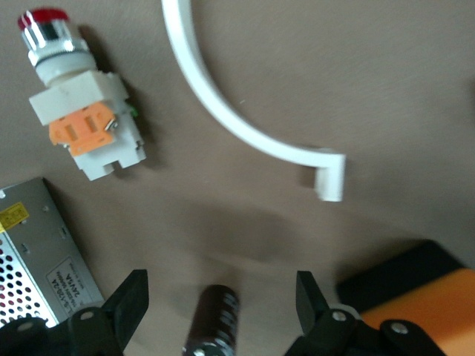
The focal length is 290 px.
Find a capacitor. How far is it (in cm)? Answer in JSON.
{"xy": [213, 330], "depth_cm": 15.9}
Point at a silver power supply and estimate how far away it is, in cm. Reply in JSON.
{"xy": [47, 282], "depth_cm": 16.3}
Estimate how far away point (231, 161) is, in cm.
16.7
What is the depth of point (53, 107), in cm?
13.7
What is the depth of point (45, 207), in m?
0.176
